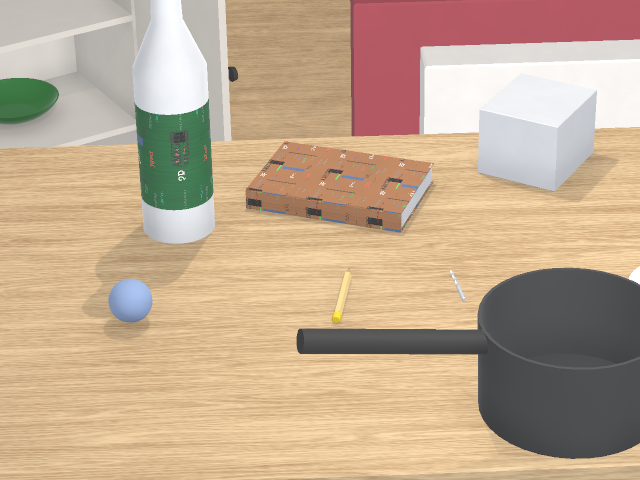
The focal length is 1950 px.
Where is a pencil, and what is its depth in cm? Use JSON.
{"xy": [341, 297], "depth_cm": 193.2}
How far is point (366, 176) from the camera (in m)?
2.121
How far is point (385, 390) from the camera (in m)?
1.804
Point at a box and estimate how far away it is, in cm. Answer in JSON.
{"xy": [536, 131], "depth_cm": 210.8}
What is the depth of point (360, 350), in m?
1.676
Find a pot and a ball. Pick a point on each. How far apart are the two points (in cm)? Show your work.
Pot: pixel (545, 333), depth ≈ 183.3 cm
Ball: pixel (130, 300), depth ≈ 188.7 cm
Offset across the image ≈ 39.5 cm
Depth offset = 188.7 - 183.3 = 5.4 cm
Total distance = √(offset across the image² + depth offset²) = √(39.5² + 5.4²) = 39.9 cm
